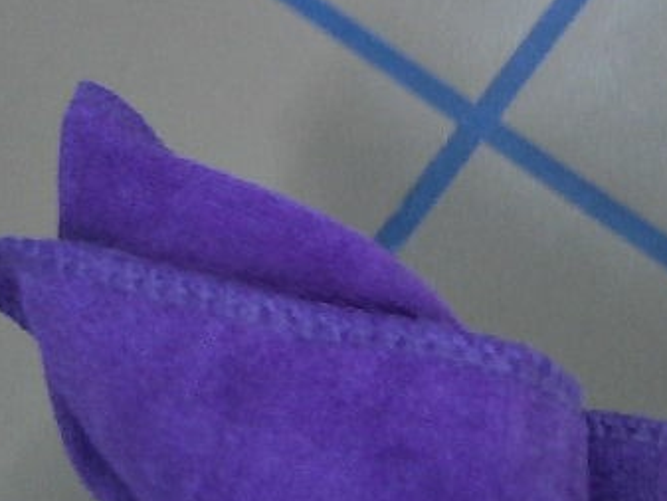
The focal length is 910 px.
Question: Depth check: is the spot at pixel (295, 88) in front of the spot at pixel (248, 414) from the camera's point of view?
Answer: Nope

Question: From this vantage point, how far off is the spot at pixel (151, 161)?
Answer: About 15.3cm

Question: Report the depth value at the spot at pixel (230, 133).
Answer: About 32.3cm

